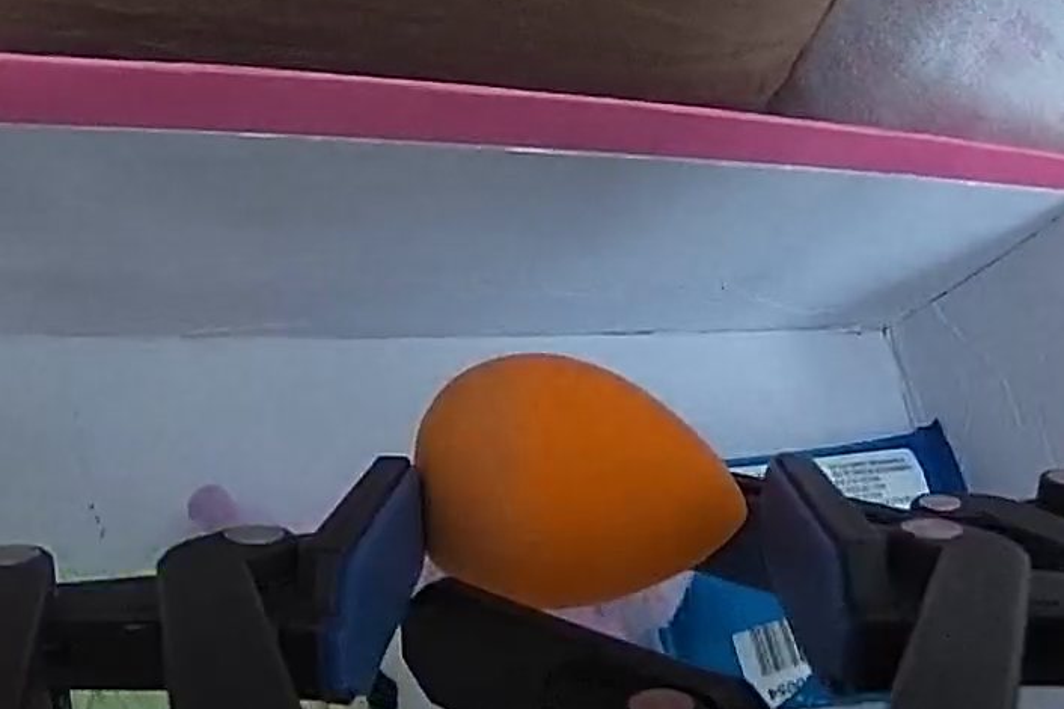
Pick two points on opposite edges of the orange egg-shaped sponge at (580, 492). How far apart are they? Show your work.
Real size ~ 3.5 cm
Endpoints: (562, 356), (596, 602)
Apparent size = sqrt((596 - 562)**2 + (602 - 356)**2) = 248 px
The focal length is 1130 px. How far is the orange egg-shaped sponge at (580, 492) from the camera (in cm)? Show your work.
Distance = focal length * real size / apparent size = 1130 * 3.5 / 248 = 15.9 cm
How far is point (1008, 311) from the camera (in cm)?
31.8
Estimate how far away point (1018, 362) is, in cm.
31.4
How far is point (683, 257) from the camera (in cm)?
27.2
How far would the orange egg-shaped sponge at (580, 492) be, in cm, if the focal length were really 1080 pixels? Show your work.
Distance = focal length * real size / apparent size = 1080 * 3.5 / 248 = 15.2 cm
